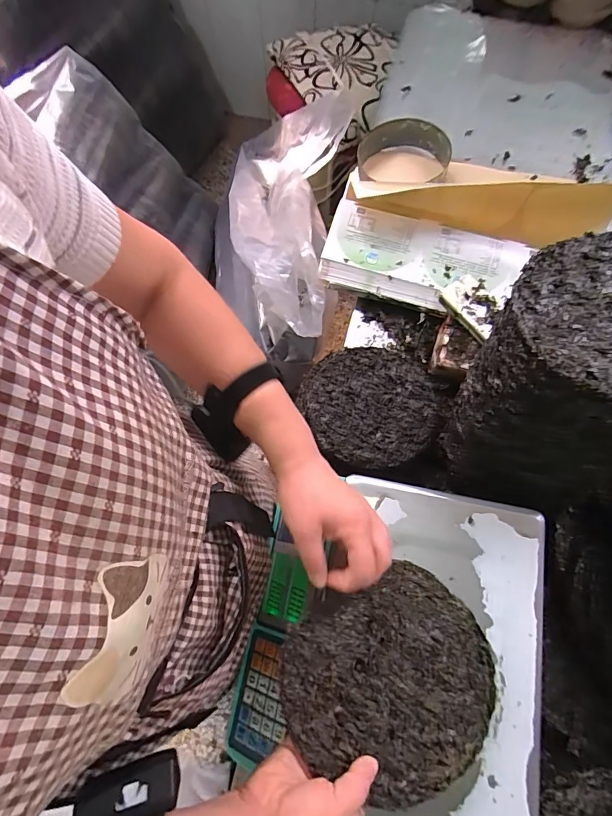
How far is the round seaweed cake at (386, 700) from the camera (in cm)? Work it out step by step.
Endpoints: (394, 559), (392, 810)
Real size ≈ 24.1 cm
Size in the image = √((394 − 392)² + (810 − 559)²) = 251 px
Focal length ≈ 430 px
Depth = focal length × real size ÷ size in the image = 430 × 24.1 ÷ 251 = 41.3 cm
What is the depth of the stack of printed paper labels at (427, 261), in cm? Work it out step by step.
Endpoints: (326, 236), (511, 288)
Real size ≈ 34.6 cm
Size in the image = √((511 − 326)² + (288 − 236)²) = 192 px
Depth = focal length × real size ÷ size in the image = 430 × 34.6 ÷ 192 = 77.5 cm
